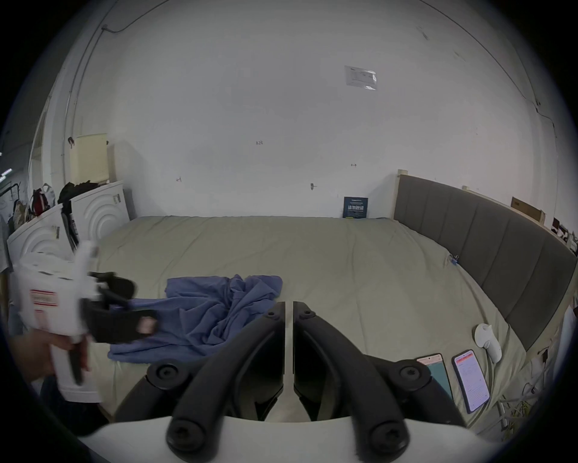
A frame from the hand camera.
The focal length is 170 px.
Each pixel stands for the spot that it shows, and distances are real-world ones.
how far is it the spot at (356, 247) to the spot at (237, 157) ~90.0 centimetres
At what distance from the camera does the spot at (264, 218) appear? 103.0 centimetres from the camera.
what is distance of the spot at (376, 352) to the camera About 26.6 centimetres from the camera.
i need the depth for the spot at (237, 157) Looks like 101.8 centimetres.
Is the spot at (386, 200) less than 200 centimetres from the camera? Yes.
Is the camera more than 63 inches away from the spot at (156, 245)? No.
